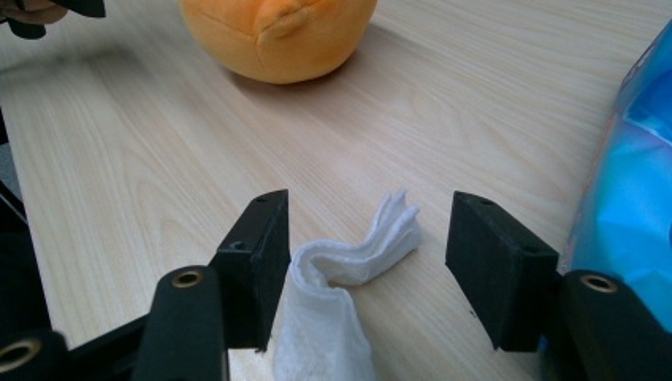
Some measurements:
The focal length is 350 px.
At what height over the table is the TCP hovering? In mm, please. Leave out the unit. 64
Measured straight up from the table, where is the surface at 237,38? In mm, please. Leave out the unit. 56
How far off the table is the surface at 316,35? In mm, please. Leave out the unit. 49
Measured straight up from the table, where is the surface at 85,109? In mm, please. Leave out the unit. 0
